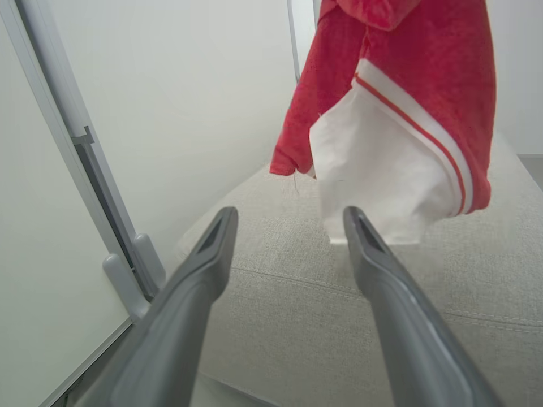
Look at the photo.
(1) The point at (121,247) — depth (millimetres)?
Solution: 664 millimetres
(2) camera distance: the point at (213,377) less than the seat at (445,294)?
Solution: No
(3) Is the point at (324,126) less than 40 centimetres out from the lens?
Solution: Yes
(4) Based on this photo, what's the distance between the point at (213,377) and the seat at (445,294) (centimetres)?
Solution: 38.5 centimetres
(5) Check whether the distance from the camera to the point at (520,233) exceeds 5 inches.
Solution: Yes
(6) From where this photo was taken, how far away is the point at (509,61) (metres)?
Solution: 0.927 metres
